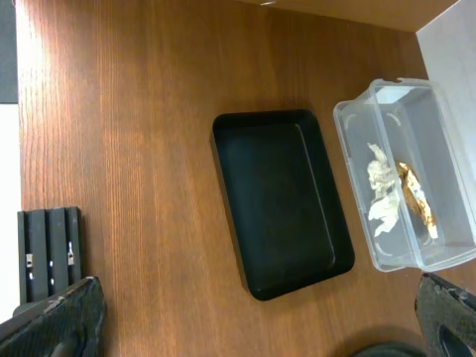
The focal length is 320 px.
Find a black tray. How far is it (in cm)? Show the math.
Position in the image: (293, 242)
Opposite edges: (257, 113), (304, 286)
Apparent span = √((304 - 257)² + (286 - 113)²) = 179 px
Physical span ≈ 27.9 cm
Distance = focal length · physical span / apparent span = 320 · 27.9 / 179 = 49.9 cm
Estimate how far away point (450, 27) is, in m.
0.707
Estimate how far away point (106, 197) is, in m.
0.414
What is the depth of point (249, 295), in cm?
46.0
